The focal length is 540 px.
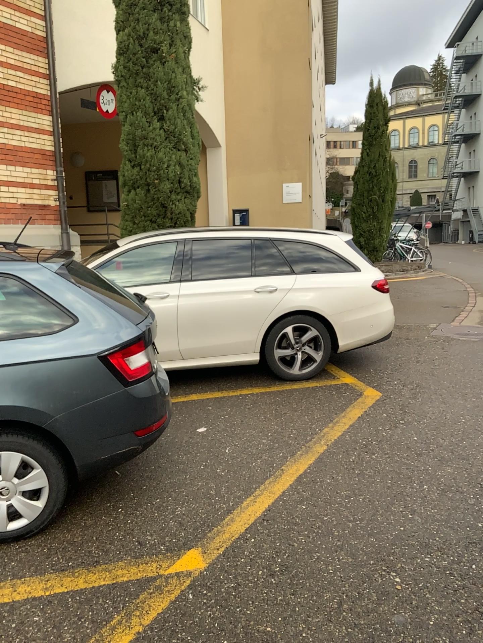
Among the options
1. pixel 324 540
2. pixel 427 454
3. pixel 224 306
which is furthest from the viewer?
pixel 224 306

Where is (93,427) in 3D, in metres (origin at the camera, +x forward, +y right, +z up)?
(2.73, -0.75, -0.57)

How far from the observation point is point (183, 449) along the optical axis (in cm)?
370

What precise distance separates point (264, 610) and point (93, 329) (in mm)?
1533

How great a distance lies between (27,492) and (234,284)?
275cm

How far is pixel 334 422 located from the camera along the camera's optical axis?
4.11m

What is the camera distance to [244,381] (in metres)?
5.00

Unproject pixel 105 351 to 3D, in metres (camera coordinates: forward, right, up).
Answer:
(2.76, -0.69, -0.19)

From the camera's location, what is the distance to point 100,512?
2.92 meters

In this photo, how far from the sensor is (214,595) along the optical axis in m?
2.27

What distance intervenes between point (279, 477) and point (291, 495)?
0.75ft

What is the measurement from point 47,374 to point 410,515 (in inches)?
78.7

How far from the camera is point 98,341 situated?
2.74 metres

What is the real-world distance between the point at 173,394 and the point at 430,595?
9.47 ft

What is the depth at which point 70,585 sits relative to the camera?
2332 millimetres

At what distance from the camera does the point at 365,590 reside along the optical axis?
2.29m

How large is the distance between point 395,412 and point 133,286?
2457 millimetres

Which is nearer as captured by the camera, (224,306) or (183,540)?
(183,540)

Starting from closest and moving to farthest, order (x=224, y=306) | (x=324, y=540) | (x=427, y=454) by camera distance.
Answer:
(x=324, y=540) < (x=427, y=454) < (x=224, y=306)

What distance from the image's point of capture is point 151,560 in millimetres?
2502

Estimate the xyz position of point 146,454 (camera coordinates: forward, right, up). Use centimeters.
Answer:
(360, -63, -94)
